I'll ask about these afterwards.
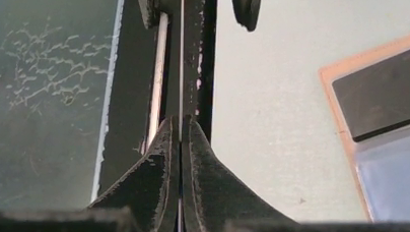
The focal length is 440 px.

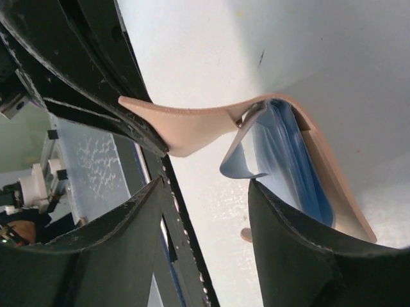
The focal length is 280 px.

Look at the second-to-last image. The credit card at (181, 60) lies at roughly 46.4 cm from the camera.
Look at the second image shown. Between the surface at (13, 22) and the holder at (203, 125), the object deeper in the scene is the holder at (203, 125).
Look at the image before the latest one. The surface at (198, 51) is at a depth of 45.6 cm.
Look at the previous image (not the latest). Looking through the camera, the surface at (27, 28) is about 63.4 cm away.
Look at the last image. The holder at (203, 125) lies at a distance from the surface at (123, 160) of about 32.2 cm.
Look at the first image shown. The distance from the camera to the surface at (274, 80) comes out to 40.4 cm.
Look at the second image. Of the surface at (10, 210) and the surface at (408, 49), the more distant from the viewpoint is the surface at (10, 210).
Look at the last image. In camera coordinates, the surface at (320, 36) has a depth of 16.9 cm.
